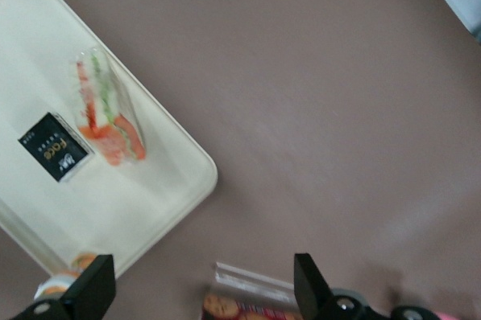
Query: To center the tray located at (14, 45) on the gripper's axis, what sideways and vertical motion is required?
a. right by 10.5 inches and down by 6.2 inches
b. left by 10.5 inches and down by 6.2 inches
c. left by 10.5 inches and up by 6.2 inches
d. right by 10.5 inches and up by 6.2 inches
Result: c.
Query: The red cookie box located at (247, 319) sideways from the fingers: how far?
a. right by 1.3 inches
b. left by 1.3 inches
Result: a.
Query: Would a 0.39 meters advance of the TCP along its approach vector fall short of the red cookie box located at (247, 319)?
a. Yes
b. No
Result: b.
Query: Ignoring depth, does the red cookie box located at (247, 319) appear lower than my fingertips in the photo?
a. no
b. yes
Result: b.
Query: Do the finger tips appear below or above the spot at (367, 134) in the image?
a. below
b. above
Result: a.
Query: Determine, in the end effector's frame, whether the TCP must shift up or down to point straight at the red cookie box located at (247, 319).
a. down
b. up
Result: a.
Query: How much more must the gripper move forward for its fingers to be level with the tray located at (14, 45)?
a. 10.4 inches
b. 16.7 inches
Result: a.
